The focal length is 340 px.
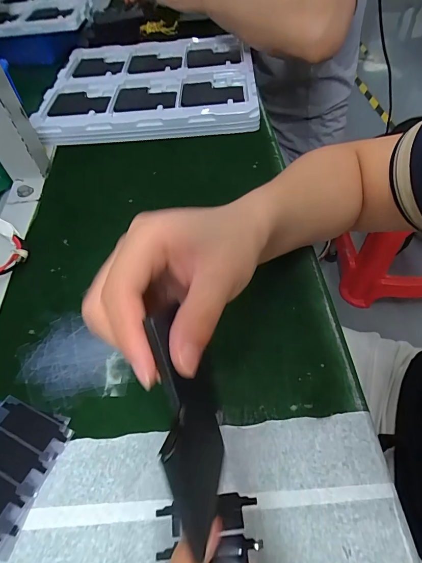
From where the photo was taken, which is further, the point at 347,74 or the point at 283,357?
the point at 347,74

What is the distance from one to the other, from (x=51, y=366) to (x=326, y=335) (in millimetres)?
224

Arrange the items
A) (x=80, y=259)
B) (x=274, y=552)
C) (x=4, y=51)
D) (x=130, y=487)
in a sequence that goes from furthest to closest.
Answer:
(x=4, y=51) > (x=80, y=259) > (x=130, y=487) > (x=274, y=552)

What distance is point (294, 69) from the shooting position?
62.5 cm

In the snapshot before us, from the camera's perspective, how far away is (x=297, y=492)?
21.0 centimetres

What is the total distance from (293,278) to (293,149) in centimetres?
53.9

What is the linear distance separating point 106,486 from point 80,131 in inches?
16.73

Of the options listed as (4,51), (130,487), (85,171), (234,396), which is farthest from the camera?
(4,51)

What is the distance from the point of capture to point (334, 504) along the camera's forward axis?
0.672ft

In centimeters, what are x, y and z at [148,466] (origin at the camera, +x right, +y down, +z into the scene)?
(-4.2, 12.4, 22.5)

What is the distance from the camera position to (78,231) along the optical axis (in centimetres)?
36.7

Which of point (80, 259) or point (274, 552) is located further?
point (80, 259)

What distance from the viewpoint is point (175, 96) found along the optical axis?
1.647 ft

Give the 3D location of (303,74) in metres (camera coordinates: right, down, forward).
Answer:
(0.177, -0.395, 0.643)

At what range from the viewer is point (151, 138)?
45.6 centimetres

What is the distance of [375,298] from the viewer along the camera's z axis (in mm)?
1058

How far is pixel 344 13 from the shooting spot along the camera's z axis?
0.446 metres

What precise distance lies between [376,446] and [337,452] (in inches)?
1.01

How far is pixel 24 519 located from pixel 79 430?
58 millimetres

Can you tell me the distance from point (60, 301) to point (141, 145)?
0.253m

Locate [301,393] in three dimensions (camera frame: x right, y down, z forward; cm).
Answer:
(6.6, 8.2, 24.5)

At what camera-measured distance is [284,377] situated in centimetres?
25.4

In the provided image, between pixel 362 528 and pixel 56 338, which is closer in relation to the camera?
pixel 362 528
